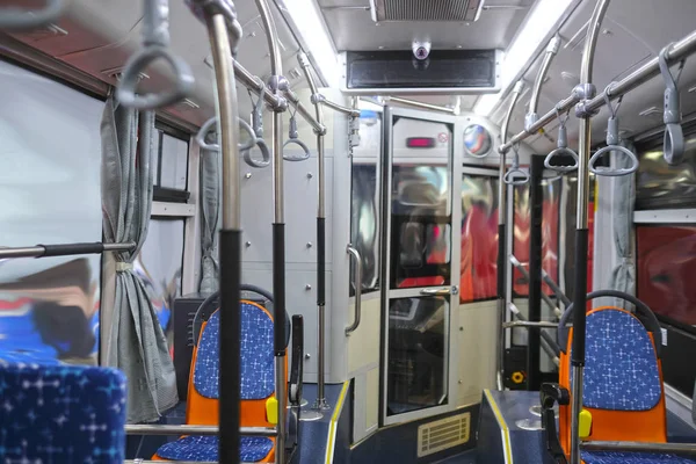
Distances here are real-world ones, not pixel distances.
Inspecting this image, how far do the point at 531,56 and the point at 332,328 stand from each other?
7.74 ft

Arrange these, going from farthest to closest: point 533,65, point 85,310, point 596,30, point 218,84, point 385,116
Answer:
point 385,116
point 533,65
point 85,310
point 596,30
point 218,84

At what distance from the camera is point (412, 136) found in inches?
191

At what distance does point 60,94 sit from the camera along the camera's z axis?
2.53m

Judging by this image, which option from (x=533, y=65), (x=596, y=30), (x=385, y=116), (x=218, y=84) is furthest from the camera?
(x=385, y=116)

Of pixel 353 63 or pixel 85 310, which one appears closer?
pixel 85 310

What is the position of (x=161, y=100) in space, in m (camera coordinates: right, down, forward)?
(-0.31, -0.22, 0.86)

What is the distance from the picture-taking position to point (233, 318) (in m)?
1.03

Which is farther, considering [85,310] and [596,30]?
[85,310]

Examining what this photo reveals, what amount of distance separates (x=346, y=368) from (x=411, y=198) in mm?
1719

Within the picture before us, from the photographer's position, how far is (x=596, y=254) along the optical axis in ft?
15.3

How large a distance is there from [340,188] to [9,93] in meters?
2.24

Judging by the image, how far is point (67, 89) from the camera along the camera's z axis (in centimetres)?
257

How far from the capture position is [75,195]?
2.66 metres

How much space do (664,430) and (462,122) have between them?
3169mm

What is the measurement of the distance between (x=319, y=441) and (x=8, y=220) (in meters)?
2.01

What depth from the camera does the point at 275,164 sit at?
2047 millimetres

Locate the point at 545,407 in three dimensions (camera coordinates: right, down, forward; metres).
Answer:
(1.00, 0.89, 2.58)

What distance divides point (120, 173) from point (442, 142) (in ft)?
10.2

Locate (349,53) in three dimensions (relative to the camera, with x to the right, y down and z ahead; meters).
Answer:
(0.01, -1.16, 3.33)

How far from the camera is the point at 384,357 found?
4.62m

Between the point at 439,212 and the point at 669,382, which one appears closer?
the point at 669,382

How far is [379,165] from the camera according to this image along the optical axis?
4570 mm
